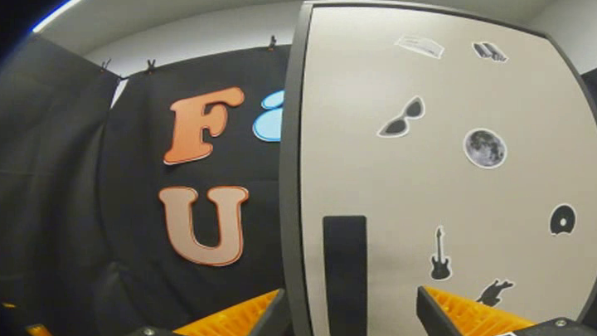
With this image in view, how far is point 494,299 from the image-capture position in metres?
0.170

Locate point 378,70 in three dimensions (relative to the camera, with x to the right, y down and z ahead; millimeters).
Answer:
(75, -112, 240)

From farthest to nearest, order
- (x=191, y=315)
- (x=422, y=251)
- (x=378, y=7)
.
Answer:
1. (x=191, y=315)
2. (x=378, y=7)
3. (x=422, y=251)

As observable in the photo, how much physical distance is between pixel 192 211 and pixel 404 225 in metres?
0.736

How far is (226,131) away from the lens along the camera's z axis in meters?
0.824

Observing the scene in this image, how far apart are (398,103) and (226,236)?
0.698 m

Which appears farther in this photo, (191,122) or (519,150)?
(191,122)

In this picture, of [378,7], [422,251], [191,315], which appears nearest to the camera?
[422,251]

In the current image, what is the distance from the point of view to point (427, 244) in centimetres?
19.2

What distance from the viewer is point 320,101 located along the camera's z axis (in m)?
0.236

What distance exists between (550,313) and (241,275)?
78.4 cm

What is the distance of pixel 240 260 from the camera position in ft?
2.489

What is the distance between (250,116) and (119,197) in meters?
0.585

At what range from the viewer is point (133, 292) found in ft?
2.258

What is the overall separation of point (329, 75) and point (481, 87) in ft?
0.526

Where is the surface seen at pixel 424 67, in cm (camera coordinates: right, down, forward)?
(12.4, -12.2, 23.4)

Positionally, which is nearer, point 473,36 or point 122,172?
point 473,36

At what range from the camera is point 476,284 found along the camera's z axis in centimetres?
17.7

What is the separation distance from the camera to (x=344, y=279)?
0.643 feet

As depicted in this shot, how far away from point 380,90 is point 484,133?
0.366 feet

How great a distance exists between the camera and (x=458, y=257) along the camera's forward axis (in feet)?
0.605

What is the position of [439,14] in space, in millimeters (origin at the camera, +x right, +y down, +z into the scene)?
(172, -242, 261)

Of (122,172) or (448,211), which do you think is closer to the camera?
(448,211)
